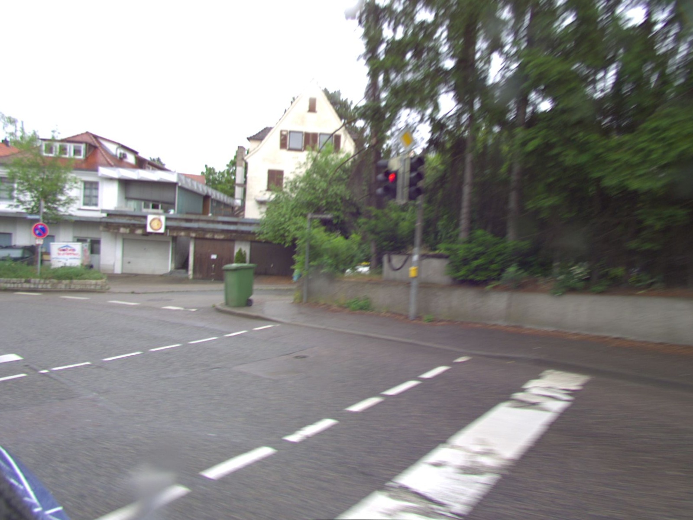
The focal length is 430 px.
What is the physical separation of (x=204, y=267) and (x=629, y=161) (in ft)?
84.6

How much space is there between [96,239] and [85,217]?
1551mm

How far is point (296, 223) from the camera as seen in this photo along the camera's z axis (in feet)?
79.6

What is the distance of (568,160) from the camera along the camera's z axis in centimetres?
667

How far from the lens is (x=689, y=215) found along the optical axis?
228 inches

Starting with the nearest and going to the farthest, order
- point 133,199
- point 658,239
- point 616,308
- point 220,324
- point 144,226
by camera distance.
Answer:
point 658,239, point 616,308, point 220,324, point 144,226, point 133,199

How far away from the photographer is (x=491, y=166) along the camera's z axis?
9.50m

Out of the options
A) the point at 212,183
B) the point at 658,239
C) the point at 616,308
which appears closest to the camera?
the point at 658,239

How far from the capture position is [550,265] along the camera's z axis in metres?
9.02

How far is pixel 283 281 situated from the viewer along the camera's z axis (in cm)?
2788

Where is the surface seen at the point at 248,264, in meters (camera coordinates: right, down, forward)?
(-6.29, 0.33, 28.18)

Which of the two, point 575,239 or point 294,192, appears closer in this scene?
point 575,239

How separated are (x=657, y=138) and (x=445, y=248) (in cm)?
543

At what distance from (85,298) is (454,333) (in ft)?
49.3

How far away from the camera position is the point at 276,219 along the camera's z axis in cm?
2315

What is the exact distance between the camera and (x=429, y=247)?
11.1m

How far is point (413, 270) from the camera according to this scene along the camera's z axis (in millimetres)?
8918

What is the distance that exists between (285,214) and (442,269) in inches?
628

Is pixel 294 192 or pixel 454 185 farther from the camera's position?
pixel 294 192

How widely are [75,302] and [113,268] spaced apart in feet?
45.4

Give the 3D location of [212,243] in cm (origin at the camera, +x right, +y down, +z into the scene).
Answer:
(-849, -100, 2782)

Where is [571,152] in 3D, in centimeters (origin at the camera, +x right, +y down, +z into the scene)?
(342, -159, 644)

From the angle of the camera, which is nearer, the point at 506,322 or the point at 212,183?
the point at 506,322
